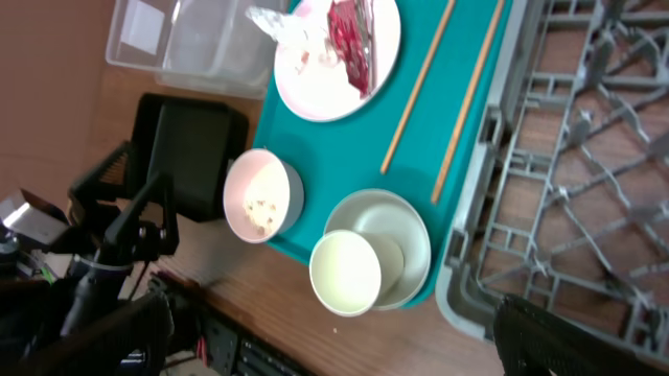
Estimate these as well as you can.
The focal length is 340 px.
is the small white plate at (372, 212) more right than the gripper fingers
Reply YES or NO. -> YES
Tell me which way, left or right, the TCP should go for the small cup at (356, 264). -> right
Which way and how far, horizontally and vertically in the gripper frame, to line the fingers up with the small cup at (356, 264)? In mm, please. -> right 22 millimetres, down 124 millimetres
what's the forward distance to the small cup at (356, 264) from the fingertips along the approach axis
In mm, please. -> 183 millimetres
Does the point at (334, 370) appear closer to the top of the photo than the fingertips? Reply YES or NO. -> NO
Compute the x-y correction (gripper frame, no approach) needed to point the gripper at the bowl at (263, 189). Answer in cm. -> left 9.7 centimetres, down 13.0 centimetres
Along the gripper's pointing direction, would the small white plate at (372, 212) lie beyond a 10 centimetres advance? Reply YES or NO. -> YES
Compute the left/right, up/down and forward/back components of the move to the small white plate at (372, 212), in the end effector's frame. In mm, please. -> right 44 millimetres, down 114 millimetres, forward 264 millimetres
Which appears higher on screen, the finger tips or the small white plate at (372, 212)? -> the small white plate at (372, 212)
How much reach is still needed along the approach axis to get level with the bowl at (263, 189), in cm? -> 35.8 centimetres
